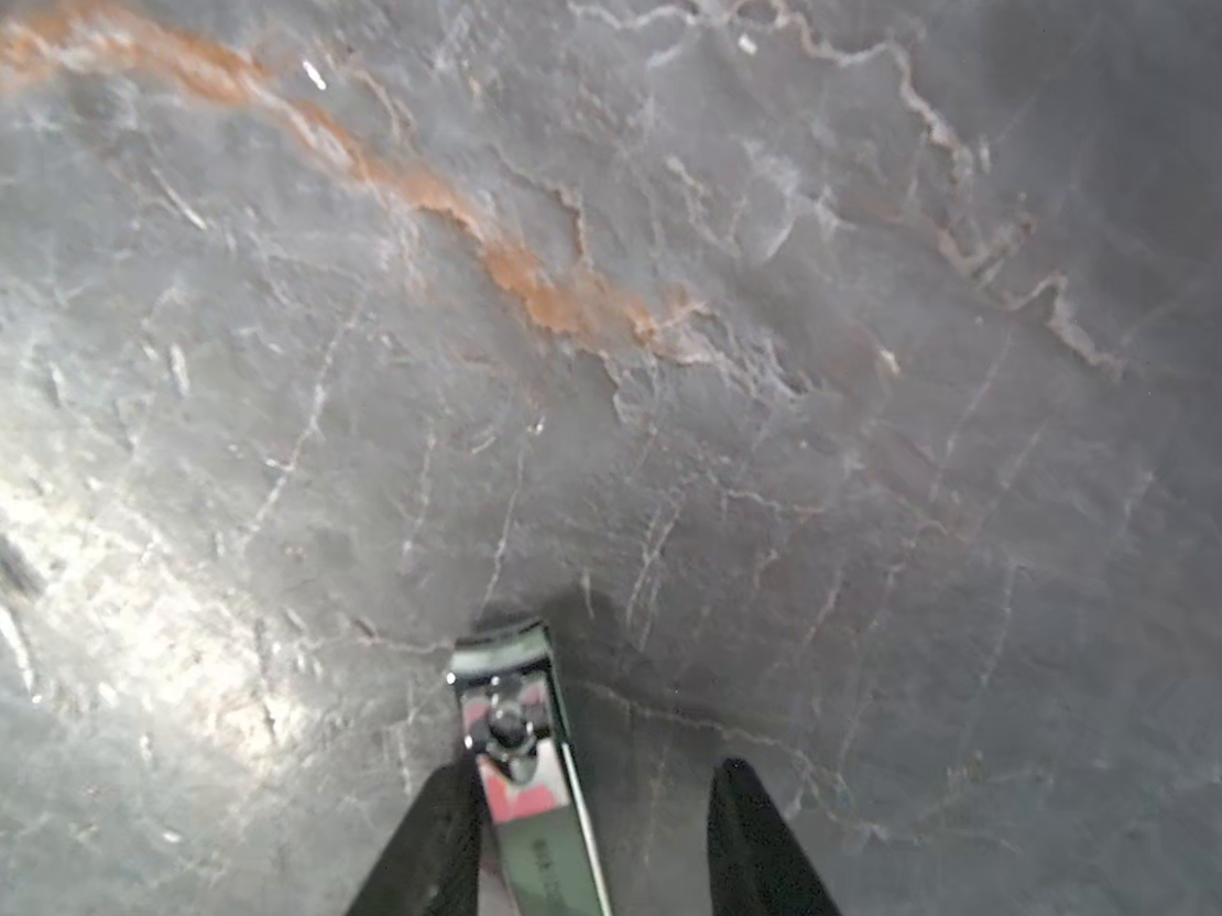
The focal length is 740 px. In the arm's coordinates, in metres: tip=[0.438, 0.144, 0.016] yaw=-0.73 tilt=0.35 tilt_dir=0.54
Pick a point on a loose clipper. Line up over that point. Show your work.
Loose clipper: at (555, 882)
Where the gripper would land: (597, 799)
Offset right in the picture ~ -0.006 m
Offset up in the picture ~ -0.010 m
Picture right, in the arm's axes = (cos(yaw), sin(yaw)) = (cos(-0.73), sin(-0.73)) = (0.745, -0.667)
Picture up, in the arm's axes = (-sin(yaw), cos(yaw)) = (0.667, 0.745)
Move = offset right * picture right + offset up * picture up = -0.006 * (0.745, -0.667) + (-0.010) * (0.667, 0.745) = (-0.011, -0.003) m
Target = tip + move = (0.438, 0.144) + (-0.011, -0.003) = (0.427, 0.141) m
Distance to move = sqrt((-0.011)**2 + (-0.003)**2) = 0.011 m
Lined up before the move (within 0.02 m)? 0.011 < 0.02, so yes
